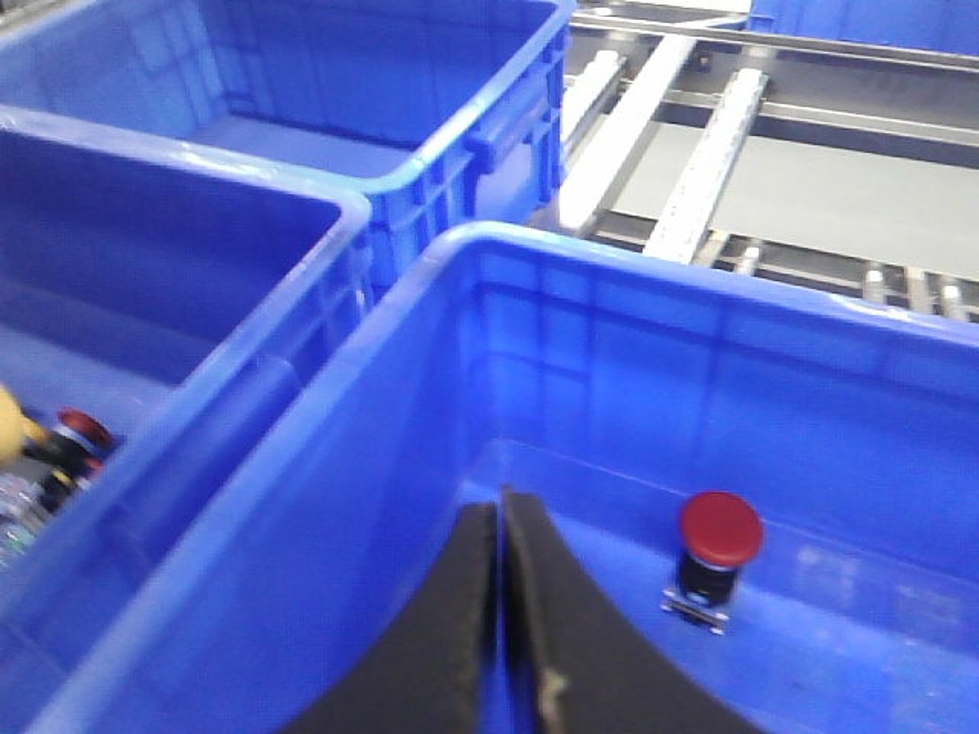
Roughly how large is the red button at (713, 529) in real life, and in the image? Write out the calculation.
Actual size ≈ 3.7 cm
Edge pixels: (681, 529), (762, 529)
Size in the image = 762 − 681 = 81 px
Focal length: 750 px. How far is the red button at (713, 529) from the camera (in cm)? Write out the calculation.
Depth = focal length × actual size / size in the image = 750 × 3.7 / 81 = 34.3 cm
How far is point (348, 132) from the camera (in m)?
0.800
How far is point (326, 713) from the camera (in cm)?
6.4
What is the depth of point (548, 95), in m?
0.612
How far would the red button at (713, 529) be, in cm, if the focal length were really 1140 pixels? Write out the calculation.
Depth = focal length × actual size / size in the image = 1140 × 3.7 / 81 = 52.1 cm
